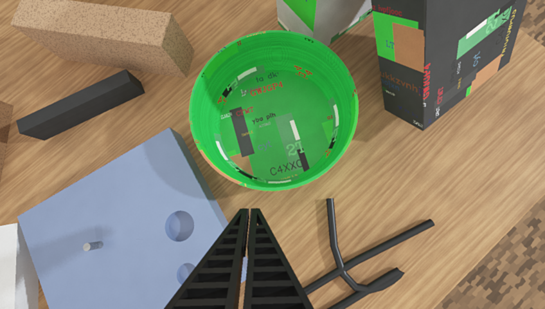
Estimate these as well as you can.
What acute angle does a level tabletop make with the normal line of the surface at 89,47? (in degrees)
0

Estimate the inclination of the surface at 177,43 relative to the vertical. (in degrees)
0

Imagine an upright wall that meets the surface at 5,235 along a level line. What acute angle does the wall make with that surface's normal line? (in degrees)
0

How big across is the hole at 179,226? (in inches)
0.9

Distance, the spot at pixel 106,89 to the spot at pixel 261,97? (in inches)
5.4

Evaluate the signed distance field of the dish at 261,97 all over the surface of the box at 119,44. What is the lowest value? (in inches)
1.5

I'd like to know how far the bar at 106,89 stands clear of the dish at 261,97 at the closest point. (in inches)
2.9

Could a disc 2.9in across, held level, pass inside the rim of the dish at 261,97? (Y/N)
Y

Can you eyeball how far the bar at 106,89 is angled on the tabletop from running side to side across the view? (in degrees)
25

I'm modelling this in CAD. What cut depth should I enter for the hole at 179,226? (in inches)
0.3

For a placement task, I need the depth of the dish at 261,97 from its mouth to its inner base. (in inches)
1.6

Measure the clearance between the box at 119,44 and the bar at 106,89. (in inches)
0.4

